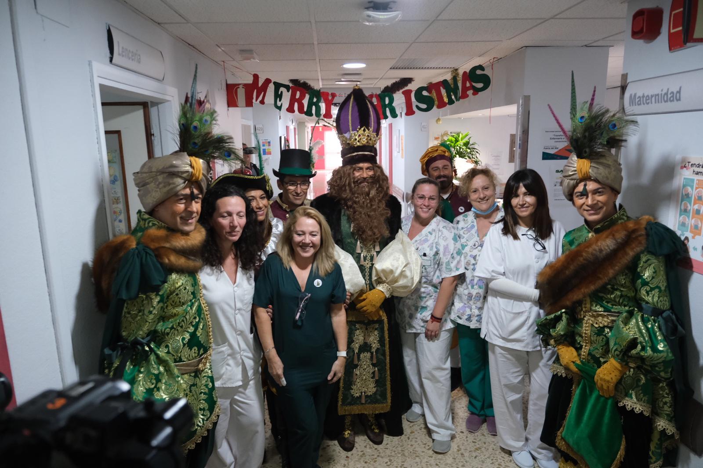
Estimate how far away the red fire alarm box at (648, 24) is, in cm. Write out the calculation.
Edges: (646, 7), (646, 42)
Physical size ≈ 17.0 cm
Size in pixels = 42 - 7 = 35 px
Focal length ≈ 440 px
Distance = focal length × physical size / size in pixels = 440 × 17.0 / 35 = 213.7 cm
